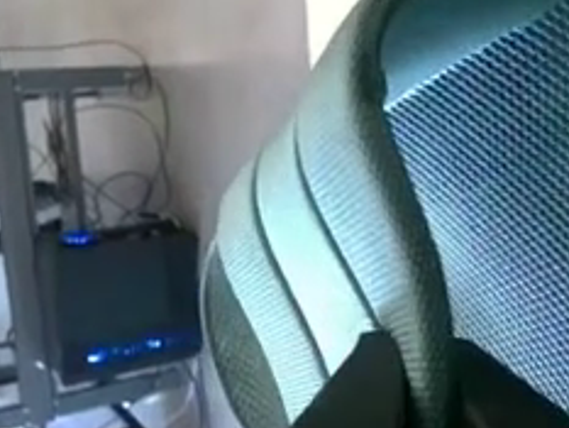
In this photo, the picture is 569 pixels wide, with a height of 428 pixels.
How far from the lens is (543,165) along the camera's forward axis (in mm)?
125

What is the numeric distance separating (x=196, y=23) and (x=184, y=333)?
3.570 ft

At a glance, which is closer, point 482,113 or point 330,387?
point 330,387

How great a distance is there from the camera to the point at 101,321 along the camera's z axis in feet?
8.993

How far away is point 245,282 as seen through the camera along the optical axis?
0.460ft

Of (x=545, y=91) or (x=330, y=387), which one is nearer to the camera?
(x=330, y=387)

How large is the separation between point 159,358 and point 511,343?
2802mm

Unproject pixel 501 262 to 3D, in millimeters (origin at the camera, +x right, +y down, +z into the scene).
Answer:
(37, 8, 130)

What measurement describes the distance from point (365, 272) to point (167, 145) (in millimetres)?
2751

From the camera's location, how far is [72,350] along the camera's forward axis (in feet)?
8.888

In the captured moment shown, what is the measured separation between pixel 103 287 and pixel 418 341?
2726mm

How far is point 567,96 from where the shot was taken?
0.401ft

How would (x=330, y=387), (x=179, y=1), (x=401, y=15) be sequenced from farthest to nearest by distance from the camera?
(x=179, y=1)
(x=401, y=15)
(x=330, y=387)

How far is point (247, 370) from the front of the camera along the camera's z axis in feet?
0.483

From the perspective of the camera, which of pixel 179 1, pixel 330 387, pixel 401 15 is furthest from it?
pixel 179 1

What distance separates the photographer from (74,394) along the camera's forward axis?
2.870m

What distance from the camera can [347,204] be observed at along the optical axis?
0.103 metres

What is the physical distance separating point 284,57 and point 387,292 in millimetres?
2062

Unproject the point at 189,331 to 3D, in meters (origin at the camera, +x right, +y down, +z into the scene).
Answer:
(-0.335, 0.423, 2.882)

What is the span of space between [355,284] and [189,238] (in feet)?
9.055

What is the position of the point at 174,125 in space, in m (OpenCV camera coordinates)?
(-0.363, -0.296, 2.736)

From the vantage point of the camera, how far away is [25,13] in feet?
12.714

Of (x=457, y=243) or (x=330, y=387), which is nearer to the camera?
(x=330, y=387)
